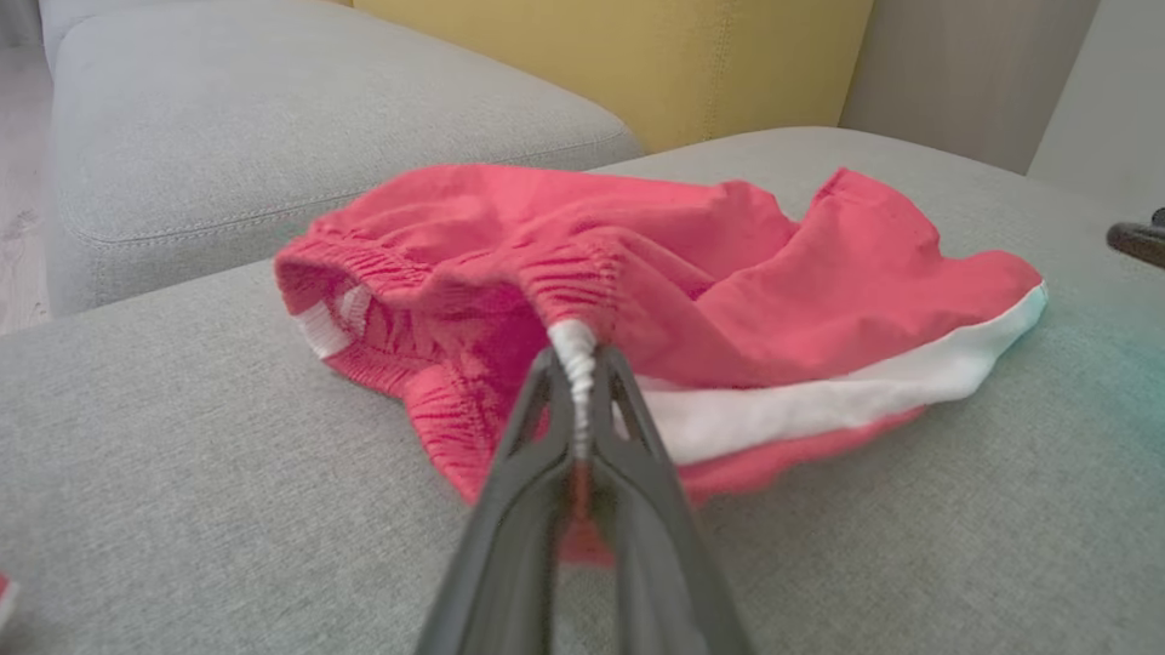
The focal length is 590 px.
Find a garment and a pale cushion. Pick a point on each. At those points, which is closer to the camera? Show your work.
Garment: pixel (763, 295), depth: about 21.5 cm
Pale cushion: pixel (245, 107), depth: about 55.2 cm
Compare the depths: 21.5 < 55.2
Answer: garment
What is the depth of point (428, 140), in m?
0.54
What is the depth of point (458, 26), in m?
1.01
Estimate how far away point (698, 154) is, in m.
0.49
